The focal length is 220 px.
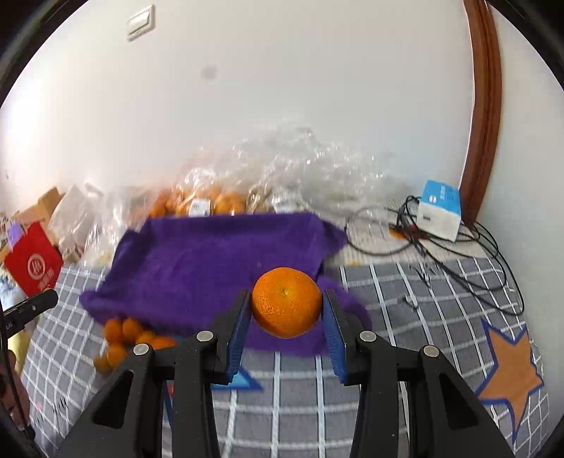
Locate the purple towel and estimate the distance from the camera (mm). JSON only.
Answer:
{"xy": [211, 260], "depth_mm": 322}

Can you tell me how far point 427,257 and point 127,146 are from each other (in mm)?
738

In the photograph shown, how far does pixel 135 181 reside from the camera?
0.504 m

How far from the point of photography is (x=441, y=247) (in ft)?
1.028

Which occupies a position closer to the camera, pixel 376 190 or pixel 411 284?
pixel 411 284

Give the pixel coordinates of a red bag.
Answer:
[34,264]

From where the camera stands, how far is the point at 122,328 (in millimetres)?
203

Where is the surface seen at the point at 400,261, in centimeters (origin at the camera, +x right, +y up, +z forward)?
(17.4, -3.3, 29.8)

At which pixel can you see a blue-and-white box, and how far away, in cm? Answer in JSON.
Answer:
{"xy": [439, 209], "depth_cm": 31.3}

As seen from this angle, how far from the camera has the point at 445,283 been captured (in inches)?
10.04

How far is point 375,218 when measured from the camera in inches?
14.93

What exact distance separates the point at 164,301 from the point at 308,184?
1.028ft

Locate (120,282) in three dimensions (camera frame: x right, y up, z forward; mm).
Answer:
(-264, -67, 266)

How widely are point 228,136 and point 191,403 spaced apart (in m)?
0.481

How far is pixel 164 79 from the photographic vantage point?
335mm

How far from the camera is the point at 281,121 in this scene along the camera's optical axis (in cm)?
40.1

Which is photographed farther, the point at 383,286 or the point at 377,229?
the point at 377,229

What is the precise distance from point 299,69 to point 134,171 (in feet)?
1.649

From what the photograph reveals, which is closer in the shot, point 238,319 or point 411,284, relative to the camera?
point 238,319

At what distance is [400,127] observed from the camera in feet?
1.228
